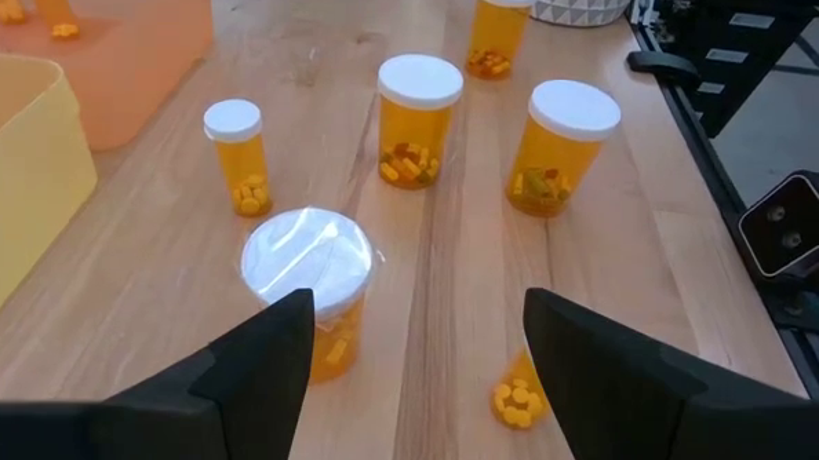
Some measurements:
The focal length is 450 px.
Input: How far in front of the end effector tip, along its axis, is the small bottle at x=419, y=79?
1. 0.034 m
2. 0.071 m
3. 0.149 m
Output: 3.
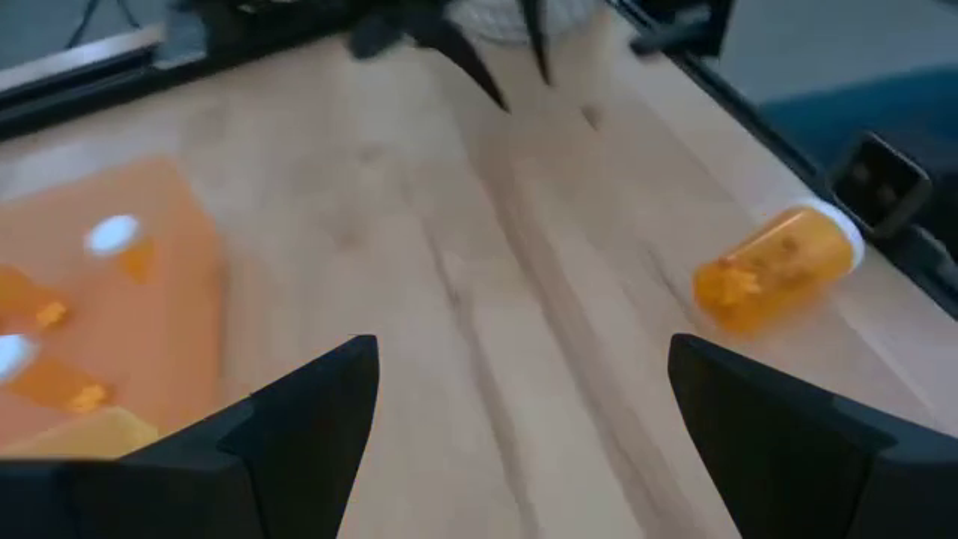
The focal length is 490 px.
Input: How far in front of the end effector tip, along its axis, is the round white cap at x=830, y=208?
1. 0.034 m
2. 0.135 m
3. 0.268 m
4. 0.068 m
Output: 2.
